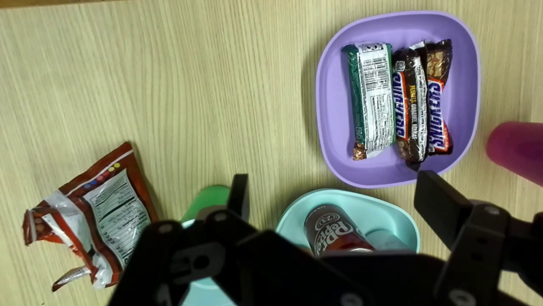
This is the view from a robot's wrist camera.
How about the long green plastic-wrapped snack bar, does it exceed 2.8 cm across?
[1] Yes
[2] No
[1]
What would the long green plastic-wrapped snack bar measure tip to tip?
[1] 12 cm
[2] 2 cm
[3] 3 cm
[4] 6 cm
[1]
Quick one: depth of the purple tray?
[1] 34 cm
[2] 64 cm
[1]
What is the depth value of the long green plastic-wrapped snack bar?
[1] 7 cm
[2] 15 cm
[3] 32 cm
[3]
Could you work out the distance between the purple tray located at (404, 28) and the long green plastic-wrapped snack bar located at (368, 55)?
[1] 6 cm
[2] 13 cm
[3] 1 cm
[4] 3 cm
[1]
